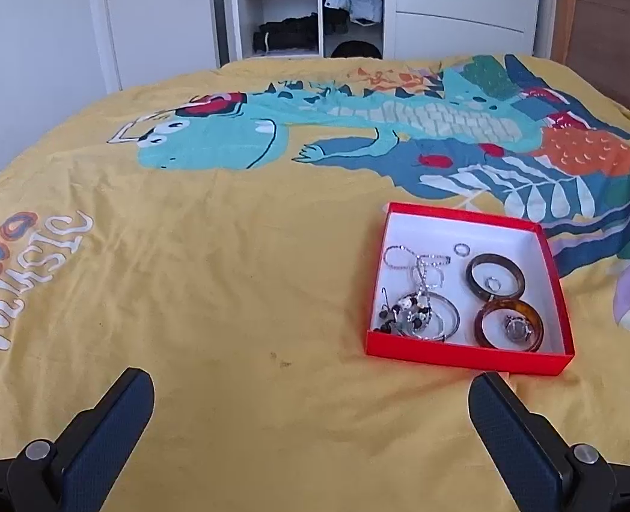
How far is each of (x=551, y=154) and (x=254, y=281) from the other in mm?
626

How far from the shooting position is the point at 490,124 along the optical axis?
0.751 metres

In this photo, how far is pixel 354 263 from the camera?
42.7 cm

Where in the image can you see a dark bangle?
[496, 277]

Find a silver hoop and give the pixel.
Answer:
(442, 319)

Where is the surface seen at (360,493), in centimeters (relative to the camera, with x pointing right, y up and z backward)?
(3.4, -17.6, -23.3)

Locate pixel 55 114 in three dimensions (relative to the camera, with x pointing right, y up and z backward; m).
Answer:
(-1.535, 0.852, -1.692)

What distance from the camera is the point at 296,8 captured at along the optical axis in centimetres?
169.4

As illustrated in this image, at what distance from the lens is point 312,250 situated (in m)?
0.447

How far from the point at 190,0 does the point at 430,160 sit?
1.897 m

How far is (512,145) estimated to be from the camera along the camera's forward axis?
26.21 inches

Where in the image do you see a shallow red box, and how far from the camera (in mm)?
(469, 356), 301 mm

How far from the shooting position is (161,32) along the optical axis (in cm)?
184.0

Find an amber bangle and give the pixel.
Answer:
(511,325)

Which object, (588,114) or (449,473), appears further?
(588,114)

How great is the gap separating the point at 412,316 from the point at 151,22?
2.354 metres

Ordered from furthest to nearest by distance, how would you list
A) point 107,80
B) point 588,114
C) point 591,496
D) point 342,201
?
point 107,80 → point 588,114 → point 342,201 → point 591,496

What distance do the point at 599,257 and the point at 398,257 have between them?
292mm

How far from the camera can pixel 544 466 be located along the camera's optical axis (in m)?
0.058

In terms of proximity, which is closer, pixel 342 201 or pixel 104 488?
pixel 104 488

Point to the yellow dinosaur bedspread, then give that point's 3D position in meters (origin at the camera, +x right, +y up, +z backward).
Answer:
(243,246), at (-0.089, 0.011, -0.461)

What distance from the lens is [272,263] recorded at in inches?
17.11
